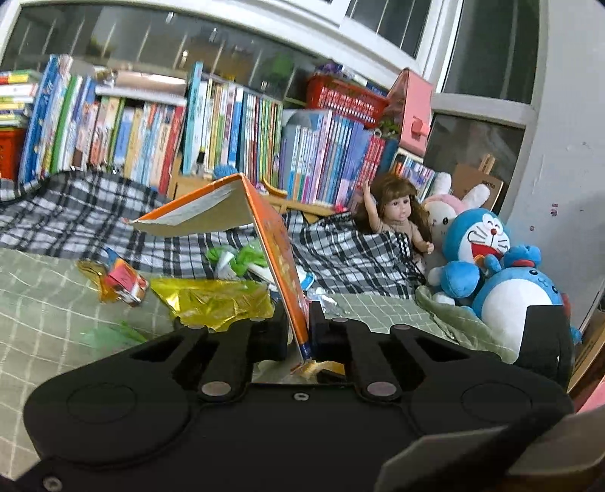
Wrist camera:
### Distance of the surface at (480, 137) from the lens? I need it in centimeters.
Approx. 69.0 centimetres.

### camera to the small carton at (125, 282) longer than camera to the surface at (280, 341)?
Yep.

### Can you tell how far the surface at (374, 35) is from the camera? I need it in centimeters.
Approx. 69.0 centimetres.

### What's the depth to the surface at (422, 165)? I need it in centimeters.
Approx. 70.5 centimetres.

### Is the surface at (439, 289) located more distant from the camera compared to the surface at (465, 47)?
Nope.

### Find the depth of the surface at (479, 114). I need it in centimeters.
Approx. 66.4 centimetres.

